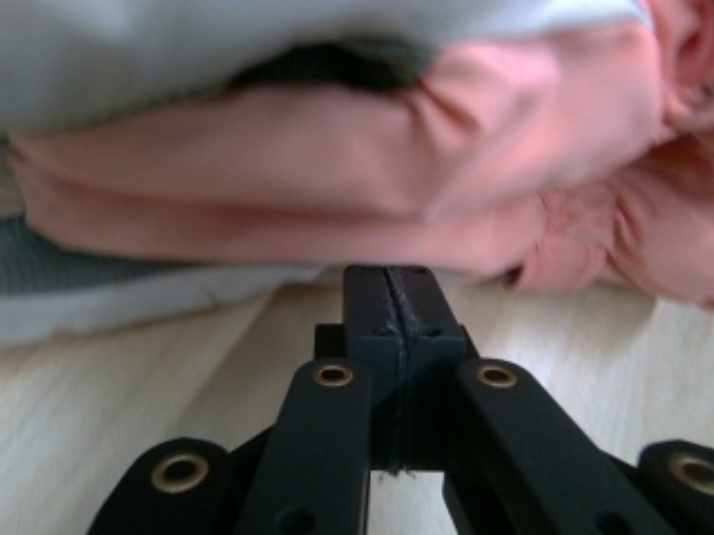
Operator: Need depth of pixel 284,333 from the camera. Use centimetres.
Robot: 12.3
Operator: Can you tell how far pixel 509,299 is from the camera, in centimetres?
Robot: 13.9
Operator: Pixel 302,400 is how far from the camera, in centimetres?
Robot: 6.6
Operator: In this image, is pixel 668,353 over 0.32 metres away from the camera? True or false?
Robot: false
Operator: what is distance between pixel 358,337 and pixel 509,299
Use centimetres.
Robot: 7.5
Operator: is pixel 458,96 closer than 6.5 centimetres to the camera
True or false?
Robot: false
